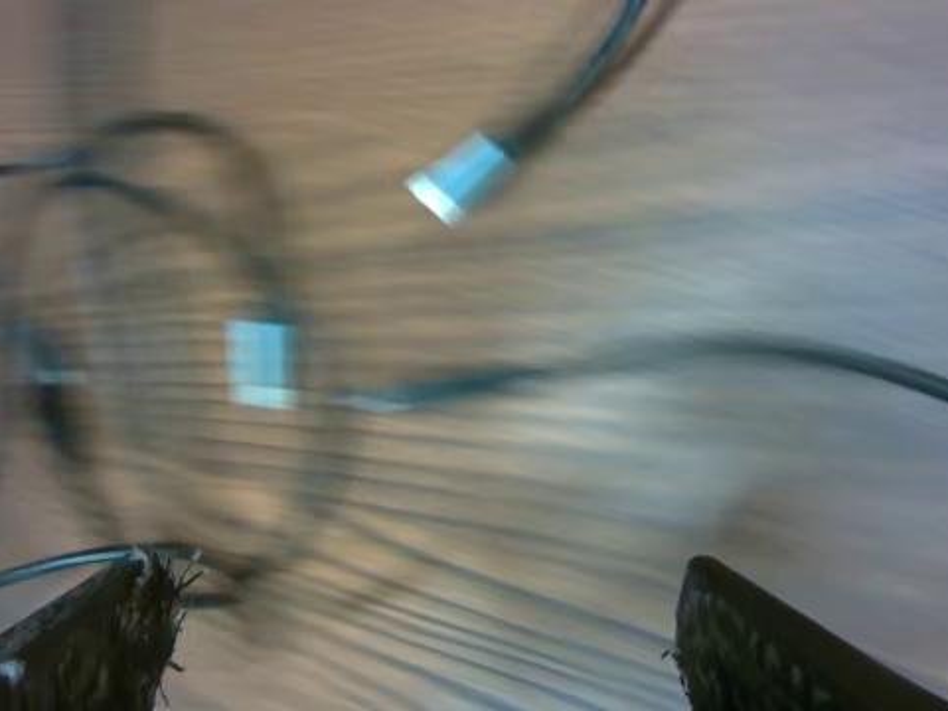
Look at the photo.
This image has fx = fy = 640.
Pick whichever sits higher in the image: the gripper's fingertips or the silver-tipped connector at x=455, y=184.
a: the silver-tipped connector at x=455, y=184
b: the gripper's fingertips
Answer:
a: the silver-tipped connector at x=455, y=184
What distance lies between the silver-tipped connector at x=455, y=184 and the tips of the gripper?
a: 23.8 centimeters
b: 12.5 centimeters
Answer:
b: 12.5 centimeters
